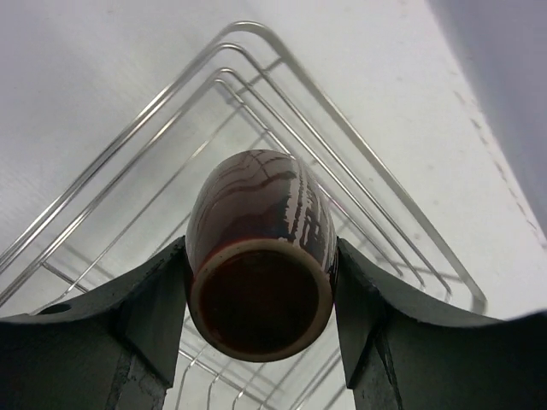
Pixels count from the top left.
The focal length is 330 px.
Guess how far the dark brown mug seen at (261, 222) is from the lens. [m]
0.100 m

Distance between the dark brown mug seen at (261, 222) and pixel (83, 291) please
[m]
0.247 m

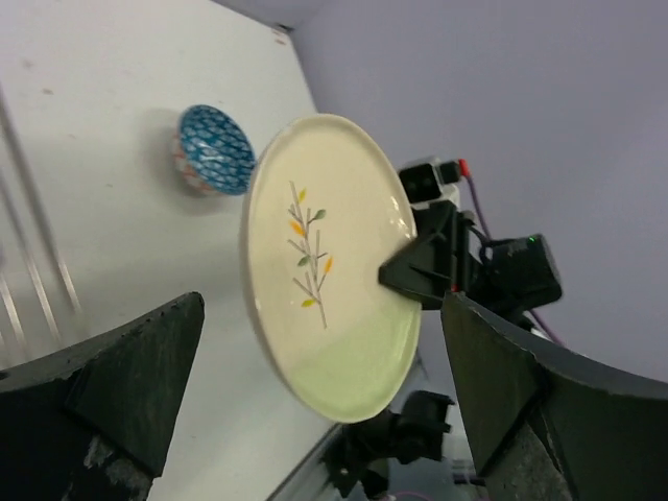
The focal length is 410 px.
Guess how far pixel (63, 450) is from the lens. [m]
0.073 m

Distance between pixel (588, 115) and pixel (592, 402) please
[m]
0.760 m

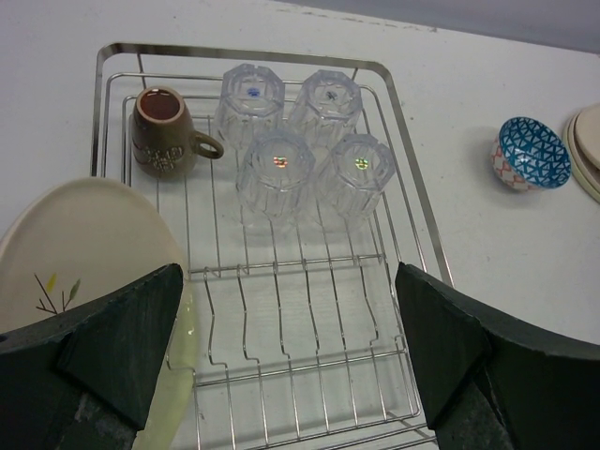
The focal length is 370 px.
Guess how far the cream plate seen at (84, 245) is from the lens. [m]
0.237 m

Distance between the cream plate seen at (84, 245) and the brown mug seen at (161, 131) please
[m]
0.137 m

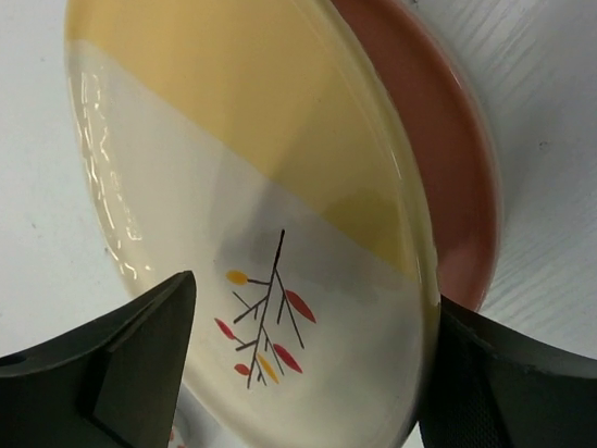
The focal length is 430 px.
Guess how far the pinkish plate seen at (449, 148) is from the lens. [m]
0.150 m

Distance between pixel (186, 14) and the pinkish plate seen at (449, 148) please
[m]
0.105 m

